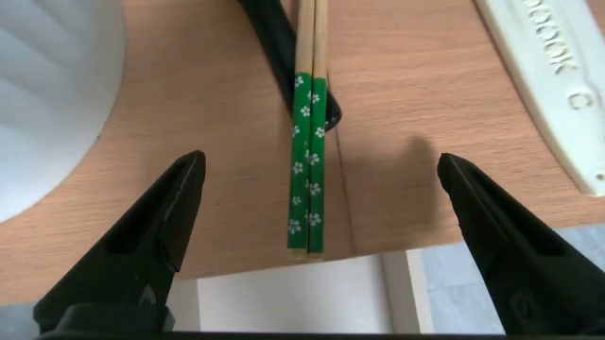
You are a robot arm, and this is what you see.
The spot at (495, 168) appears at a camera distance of 153 mm.
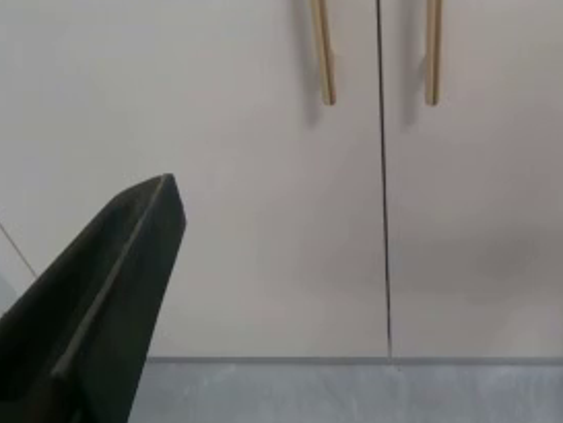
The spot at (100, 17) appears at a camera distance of 510 mm.
